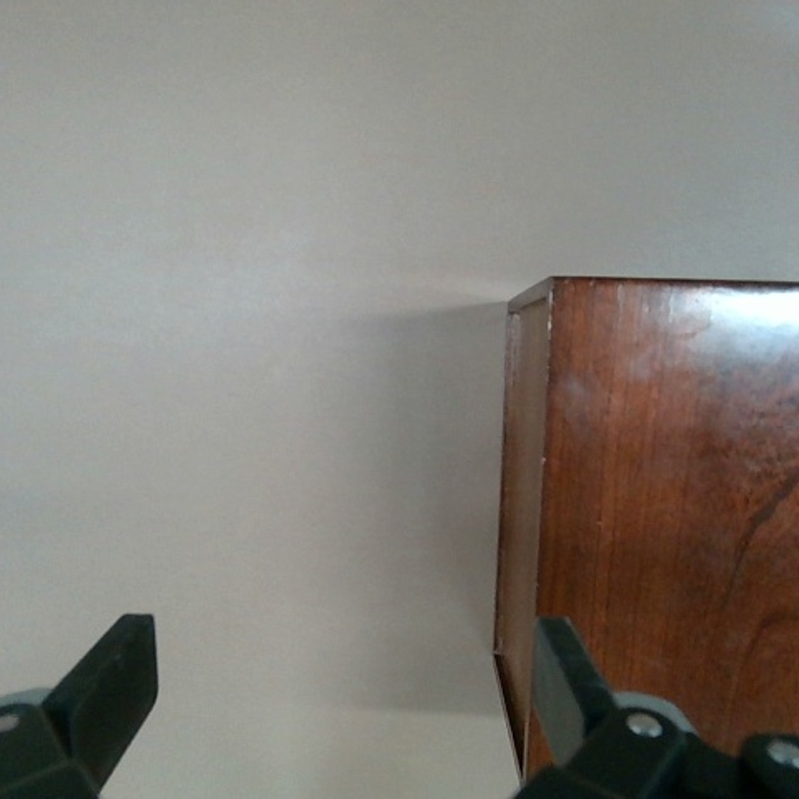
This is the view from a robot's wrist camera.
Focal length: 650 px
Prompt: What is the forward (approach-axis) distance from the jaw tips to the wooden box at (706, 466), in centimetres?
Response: About 23.1 cm.

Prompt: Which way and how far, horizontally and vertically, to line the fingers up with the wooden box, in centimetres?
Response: Right: 20.7 cm; up: 0.5 cm.

